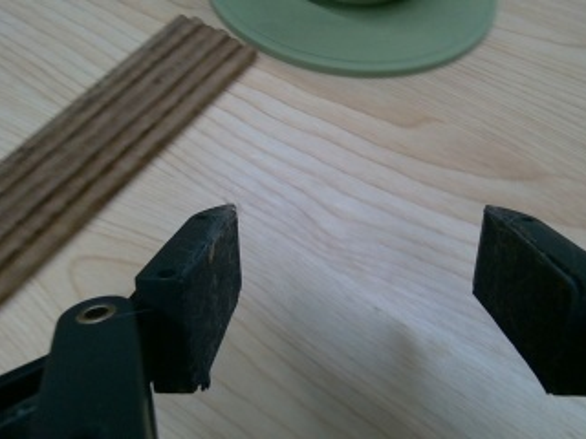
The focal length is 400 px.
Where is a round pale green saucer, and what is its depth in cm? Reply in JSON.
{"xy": [400, 37], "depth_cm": 19.6}
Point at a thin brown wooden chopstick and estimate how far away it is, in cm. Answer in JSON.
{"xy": [171, 86], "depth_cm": 16.8}
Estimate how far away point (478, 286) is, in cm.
9.7
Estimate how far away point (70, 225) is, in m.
0.137
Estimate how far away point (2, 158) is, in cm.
14.9
